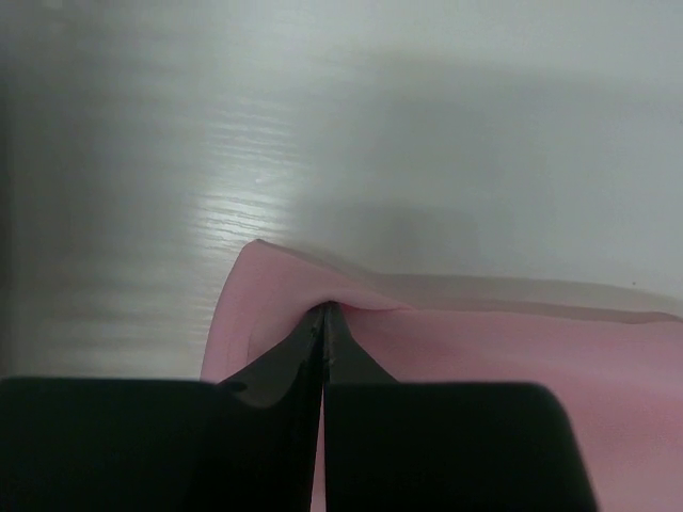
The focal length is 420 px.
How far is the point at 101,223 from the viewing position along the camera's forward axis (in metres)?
0.15

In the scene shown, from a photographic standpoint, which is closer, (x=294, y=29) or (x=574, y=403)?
(x=294, y=29)

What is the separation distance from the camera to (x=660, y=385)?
6.33 inches

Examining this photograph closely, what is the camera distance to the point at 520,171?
5.85 inches

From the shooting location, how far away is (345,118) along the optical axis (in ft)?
0.47

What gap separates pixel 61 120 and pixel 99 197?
2.8 cm

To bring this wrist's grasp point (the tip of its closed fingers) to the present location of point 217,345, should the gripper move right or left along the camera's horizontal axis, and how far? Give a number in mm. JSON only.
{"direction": "left", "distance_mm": 40}

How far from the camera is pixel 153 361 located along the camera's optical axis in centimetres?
15.7

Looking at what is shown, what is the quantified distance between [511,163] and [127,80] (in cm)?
13.5

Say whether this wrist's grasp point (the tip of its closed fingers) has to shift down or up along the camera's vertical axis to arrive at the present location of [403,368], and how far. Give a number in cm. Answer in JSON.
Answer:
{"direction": "down", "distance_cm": 2.5}

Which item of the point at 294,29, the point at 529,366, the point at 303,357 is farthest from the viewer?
the point at 529,366

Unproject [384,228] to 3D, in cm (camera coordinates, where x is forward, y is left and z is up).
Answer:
(15.1, -1.5, 1.1)

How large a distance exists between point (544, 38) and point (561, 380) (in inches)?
4.92

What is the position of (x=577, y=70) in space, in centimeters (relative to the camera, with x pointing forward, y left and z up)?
(14.3, -8.2, 6.5)

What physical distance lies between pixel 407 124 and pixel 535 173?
4.9 cm

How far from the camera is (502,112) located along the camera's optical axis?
0.476 feet

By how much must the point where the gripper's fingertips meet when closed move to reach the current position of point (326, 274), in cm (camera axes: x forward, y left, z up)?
(0.2, 0.0, 1.1)

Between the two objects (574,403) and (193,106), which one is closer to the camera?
(193,106)

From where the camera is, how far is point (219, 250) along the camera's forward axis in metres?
0.15

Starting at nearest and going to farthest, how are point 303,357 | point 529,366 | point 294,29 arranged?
point 303,357, point 294,29, point 529,366

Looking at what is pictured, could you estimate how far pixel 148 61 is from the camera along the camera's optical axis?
13.9 centimetres

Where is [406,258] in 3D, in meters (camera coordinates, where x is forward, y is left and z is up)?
(0.153, -0.023, 0.000)

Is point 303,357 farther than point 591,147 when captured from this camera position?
No

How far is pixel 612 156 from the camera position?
148 millimetres

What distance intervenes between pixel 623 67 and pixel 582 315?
0.292 feet

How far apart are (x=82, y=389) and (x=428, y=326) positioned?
0.438 ft

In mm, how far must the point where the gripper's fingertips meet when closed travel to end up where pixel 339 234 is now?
26
